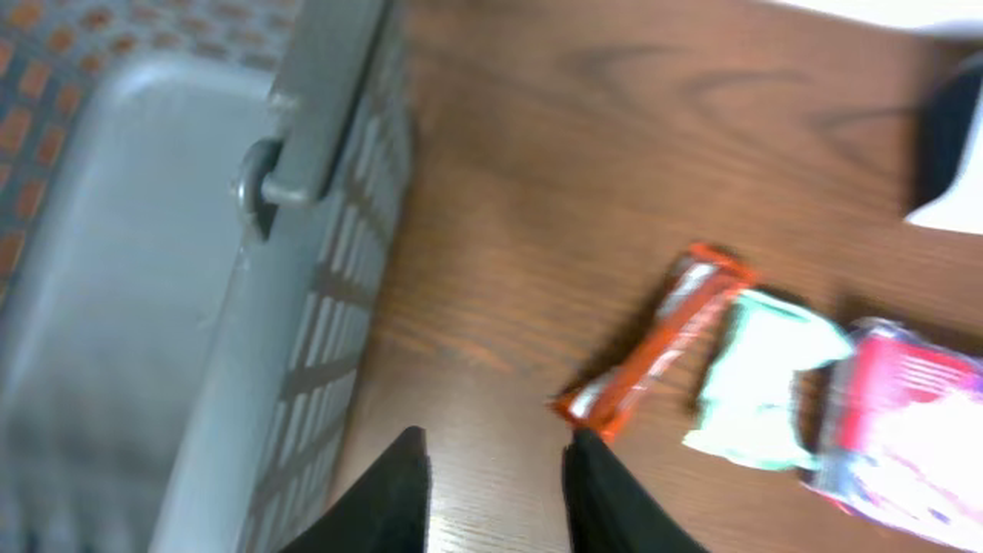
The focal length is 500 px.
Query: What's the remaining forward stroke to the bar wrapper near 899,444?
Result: 16.4 centimeters
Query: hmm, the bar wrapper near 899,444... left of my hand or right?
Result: right
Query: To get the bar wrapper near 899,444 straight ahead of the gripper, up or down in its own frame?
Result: down
